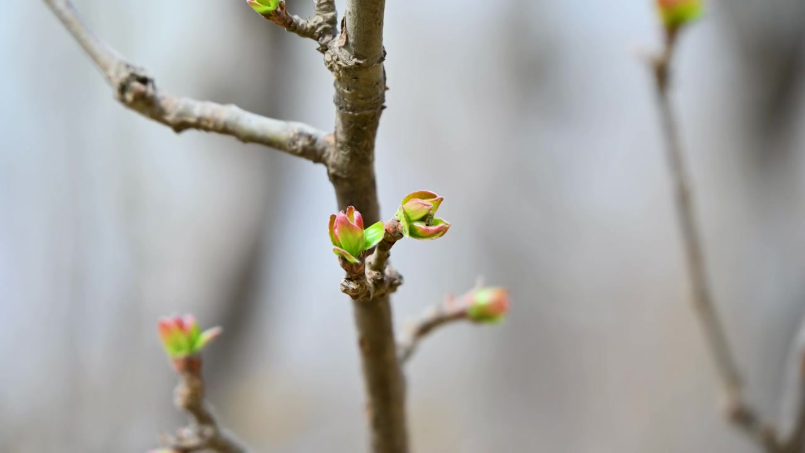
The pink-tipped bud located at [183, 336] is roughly 13 mm across.
